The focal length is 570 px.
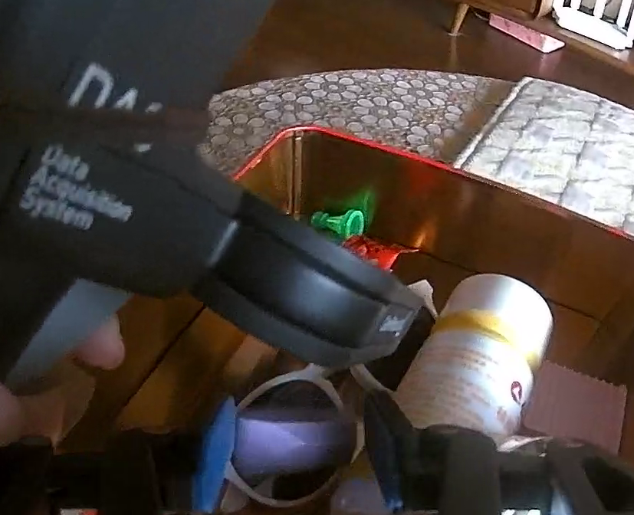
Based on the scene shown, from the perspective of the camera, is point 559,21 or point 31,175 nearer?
point 31,175

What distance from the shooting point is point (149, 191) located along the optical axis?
0.08 m

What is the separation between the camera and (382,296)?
0.350 feet

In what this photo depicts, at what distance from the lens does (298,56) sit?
1544mm

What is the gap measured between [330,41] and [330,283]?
1.64 metres

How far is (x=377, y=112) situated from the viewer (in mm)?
398

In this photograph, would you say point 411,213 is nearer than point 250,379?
No

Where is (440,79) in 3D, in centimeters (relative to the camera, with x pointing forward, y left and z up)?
(44.3, -10.1, 14.5)

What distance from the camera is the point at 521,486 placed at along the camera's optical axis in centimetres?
8.4

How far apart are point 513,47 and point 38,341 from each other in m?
1.83

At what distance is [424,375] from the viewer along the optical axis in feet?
0.60

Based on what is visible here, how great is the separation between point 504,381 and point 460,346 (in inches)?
0.77

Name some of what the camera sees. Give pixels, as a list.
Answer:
- yellow band [464,326]
- purple card [291,441]

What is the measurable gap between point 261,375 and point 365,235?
9.1cm

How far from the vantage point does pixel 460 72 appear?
1.51 m

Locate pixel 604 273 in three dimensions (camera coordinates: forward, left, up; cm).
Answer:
(22.8, -12.6, -0.6)

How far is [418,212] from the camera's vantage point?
0.26 m

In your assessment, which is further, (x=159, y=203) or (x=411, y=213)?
(x=411, y=213)
